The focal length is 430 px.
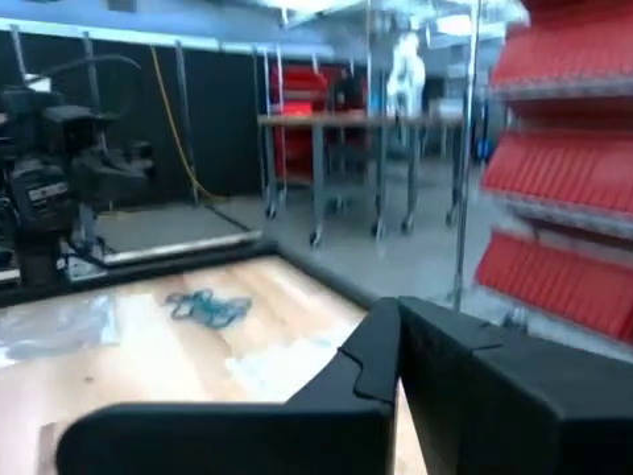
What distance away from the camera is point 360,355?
2.79 inches

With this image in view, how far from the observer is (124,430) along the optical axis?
3.6 centimetres

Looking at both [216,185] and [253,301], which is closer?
[253,301]

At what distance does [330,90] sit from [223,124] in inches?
46.39

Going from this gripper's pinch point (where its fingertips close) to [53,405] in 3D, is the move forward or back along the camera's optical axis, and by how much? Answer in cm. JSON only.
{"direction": "forward", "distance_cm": 30.6}

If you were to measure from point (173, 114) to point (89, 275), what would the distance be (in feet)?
12.632

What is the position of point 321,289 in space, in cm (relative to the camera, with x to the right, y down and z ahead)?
(0.8, 7.9, 65.3)

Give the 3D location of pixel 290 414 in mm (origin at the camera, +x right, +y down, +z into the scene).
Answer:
(-2, 14, 35)

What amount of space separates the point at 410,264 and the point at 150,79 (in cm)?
293.5

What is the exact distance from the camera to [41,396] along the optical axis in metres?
0.428

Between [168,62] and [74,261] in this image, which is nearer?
[74,261]

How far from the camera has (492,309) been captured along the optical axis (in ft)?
5.537

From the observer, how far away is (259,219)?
4118 millimetres

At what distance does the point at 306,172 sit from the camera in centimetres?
444.2

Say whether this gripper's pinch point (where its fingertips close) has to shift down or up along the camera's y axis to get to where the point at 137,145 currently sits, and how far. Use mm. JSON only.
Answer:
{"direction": "up", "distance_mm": 144}

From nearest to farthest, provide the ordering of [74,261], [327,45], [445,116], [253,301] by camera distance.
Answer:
[253,301] < [74,261] < [445,116] < [327,45]

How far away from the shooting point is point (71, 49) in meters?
3.720

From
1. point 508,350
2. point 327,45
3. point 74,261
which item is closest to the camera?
point 508,350

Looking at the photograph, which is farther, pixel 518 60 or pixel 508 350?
pixel 518 60

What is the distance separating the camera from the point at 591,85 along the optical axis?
98.2 centimetres

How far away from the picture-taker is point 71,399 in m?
0.420

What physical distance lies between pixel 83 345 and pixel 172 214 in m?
3.890

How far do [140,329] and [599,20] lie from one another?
1271mm

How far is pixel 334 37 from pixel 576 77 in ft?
12.252

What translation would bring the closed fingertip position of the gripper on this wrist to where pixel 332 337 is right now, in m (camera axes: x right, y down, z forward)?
(0.000, 0.100, 0.405)

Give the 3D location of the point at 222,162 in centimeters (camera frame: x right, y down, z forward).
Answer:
(-96.0, -76.6, 451.4)

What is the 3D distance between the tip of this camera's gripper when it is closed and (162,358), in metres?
0.437
